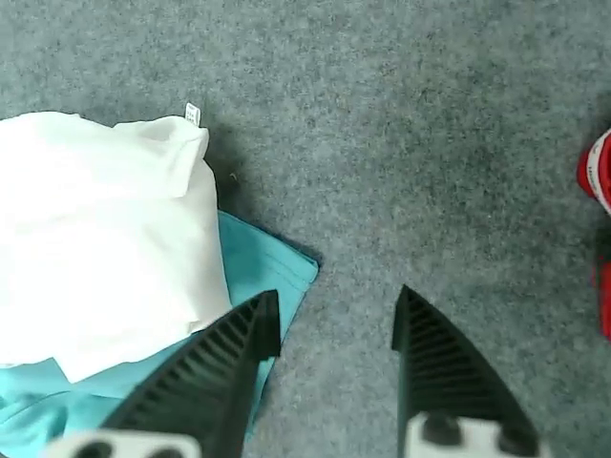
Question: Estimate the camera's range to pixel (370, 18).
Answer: 23.2 cm, roughly.

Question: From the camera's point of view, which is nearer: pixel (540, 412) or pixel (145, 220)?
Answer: Pixel (145, 220) is the nearer one.

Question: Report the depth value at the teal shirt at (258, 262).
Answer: The camera is 24.0 cm from the teal shirt at (258, 262).

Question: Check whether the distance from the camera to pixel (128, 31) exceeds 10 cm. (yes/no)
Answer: yes

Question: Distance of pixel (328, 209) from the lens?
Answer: Roughly 24.2 cm from the viewpoint.

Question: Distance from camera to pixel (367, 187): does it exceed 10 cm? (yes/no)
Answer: yes

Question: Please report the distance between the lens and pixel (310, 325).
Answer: It's roughly 24.9 cm from the lens.

